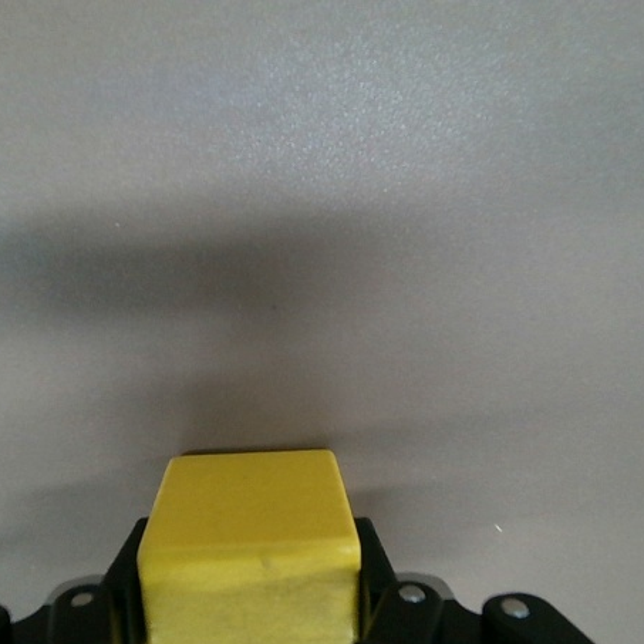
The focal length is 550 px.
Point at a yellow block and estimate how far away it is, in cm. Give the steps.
Pixel: (249, 557)
Opposite edges: (138, 566), (358, 566)
Span in pixels = 358 - 138 = 220 px
Real span ≈ 4.9 cm
Distance from the camera = focal length · real span / span in pixels = 550 · 4.9 / 220 = 12.2 cm
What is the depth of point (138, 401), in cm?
15.7
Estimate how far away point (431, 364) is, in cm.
15.5
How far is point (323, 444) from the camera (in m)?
0.16
